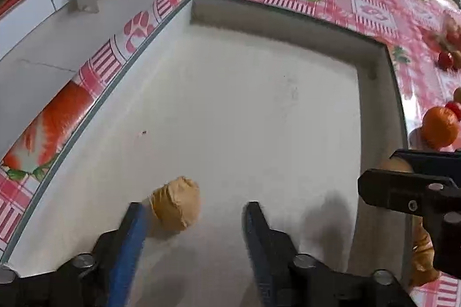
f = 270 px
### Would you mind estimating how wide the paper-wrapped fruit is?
27 mm wide.

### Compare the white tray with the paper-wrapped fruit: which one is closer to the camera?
It looks like the paper-wrapped fruit is nearer.

